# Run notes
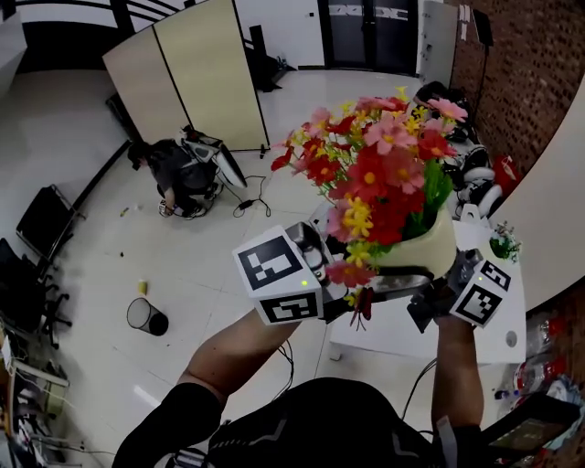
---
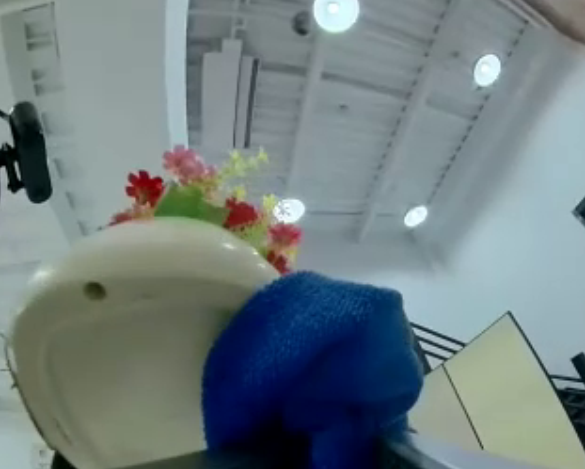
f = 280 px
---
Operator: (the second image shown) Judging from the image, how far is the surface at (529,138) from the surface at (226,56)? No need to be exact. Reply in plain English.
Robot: Around 5.1 m, point to point.
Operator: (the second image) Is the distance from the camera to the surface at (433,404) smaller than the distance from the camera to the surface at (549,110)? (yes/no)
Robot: yes
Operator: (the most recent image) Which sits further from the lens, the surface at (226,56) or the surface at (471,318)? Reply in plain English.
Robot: The surface at (471,318) is more distant.
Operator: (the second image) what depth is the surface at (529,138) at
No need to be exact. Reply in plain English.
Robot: 4.1 m or so.
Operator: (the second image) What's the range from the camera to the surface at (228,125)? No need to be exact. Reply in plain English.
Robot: About 4.5 m.
